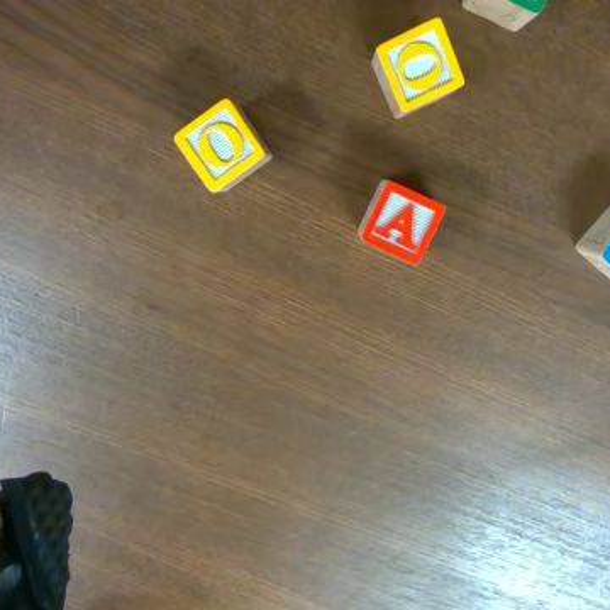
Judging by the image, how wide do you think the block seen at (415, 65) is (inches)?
1.3 inches
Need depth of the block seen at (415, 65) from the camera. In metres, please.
0.235 metres
